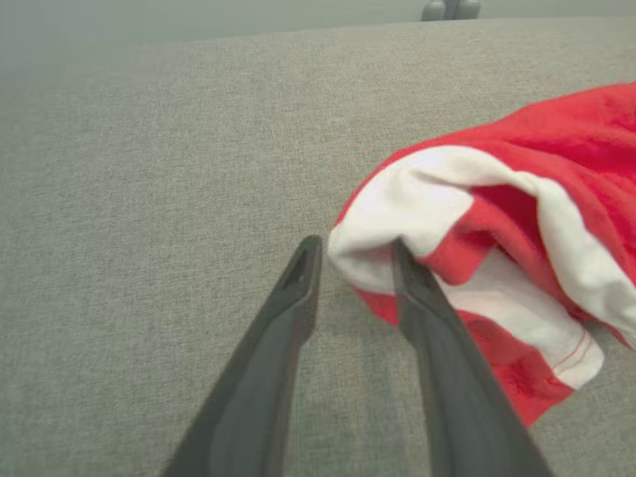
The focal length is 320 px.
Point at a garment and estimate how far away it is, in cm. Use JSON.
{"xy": [581, 199], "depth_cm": 9.2}
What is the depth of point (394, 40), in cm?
28.0
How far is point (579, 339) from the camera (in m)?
0.14
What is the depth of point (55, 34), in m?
0.48
